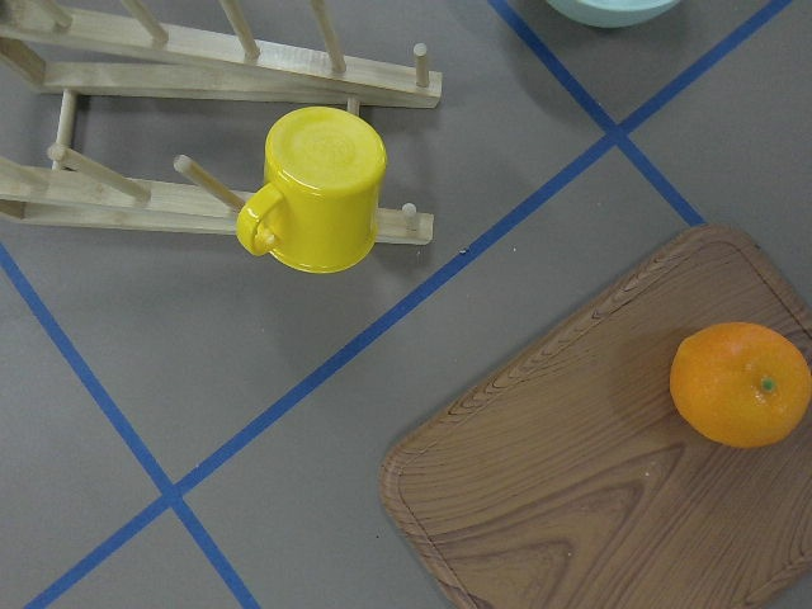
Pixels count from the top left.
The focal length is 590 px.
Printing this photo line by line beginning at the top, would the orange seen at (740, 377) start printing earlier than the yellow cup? no
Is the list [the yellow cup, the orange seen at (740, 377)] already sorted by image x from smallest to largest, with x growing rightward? yes
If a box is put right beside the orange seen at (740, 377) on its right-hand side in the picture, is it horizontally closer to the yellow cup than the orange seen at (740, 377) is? no
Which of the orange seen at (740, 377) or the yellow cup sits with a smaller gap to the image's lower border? the orange
